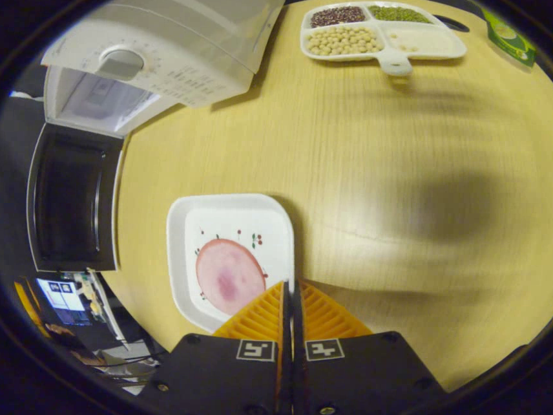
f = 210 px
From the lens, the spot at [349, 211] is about 134 mm away.
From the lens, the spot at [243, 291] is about 170 mm away.
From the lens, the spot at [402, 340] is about 56 mm away.
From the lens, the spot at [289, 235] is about 140 mm away.
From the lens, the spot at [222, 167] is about 196 mm away.
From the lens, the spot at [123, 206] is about 361 mm away.
